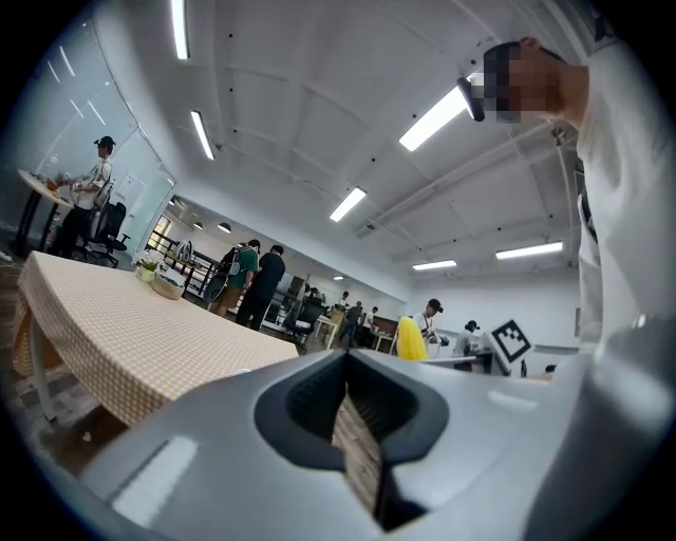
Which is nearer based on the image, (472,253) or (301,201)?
(472,253)

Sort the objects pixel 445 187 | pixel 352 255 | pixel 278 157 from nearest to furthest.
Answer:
pixel 445 187
pixel 278 157
pixel 352 255

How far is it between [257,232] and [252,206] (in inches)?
27.90

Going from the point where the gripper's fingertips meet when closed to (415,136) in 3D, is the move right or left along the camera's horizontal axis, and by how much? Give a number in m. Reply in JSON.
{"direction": "right", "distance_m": 0.723}

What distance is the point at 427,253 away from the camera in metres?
4.227

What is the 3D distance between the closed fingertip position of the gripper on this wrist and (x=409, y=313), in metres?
5.845

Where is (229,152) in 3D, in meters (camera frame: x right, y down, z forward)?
(-2.766, -2.906, 2.944)

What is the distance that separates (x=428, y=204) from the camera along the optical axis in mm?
2642

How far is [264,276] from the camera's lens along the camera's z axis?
232.0cm

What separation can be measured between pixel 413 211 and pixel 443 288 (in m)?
3.003

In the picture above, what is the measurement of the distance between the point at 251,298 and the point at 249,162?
11.669 ft

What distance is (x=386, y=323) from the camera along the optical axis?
543.3 centimetres

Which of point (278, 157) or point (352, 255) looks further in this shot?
point (352, 255)

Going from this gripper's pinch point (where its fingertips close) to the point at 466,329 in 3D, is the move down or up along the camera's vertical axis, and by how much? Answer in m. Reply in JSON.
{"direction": "down", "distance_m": 1.140}

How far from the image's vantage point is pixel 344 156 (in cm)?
268.2

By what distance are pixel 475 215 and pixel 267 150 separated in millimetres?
4598

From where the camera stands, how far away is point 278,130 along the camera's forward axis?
2.408 meters

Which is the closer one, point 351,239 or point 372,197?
point 372,197

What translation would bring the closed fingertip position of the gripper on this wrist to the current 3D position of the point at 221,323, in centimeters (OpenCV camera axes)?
(-70.2, 26.3, 66.0)

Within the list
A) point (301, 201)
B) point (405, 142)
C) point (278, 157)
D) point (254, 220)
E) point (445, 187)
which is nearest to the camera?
point (405, 142)

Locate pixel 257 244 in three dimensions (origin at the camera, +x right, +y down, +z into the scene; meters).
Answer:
(-1.348, -0.400, 2.369)

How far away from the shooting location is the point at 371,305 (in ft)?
18.576

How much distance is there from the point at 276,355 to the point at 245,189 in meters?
4.387

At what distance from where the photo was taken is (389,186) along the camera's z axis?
9.572 feet

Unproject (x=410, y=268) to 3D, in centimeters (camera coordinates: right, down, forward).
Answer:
(248.3, -2.0, 545.3)

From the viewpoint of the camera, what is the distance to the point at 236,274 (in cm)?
198.1

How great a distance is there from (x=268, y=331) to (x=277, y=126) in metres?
4.257
